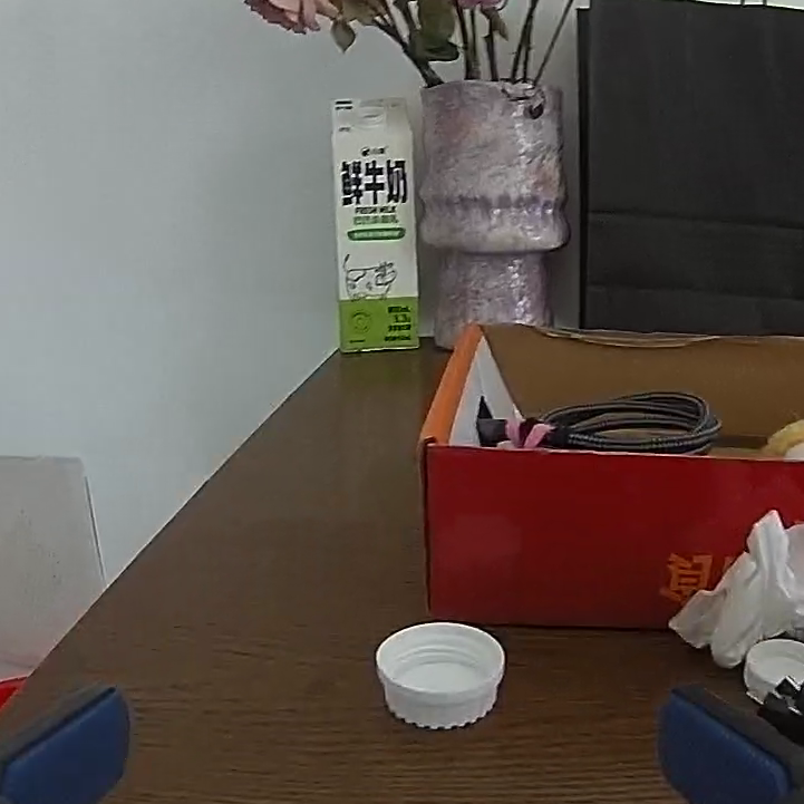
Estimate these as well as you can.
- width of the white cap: 4.0 centimetres
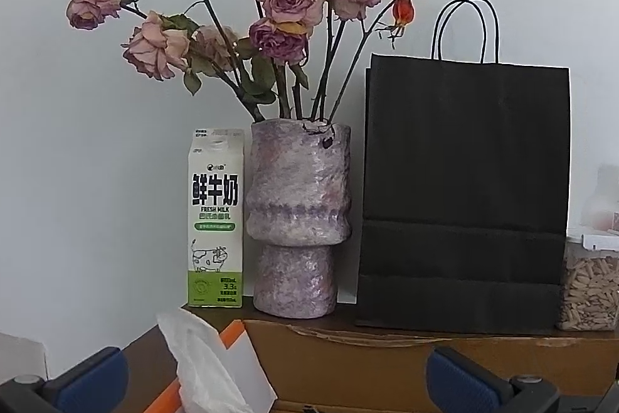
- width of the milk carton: 7.1 centimetres
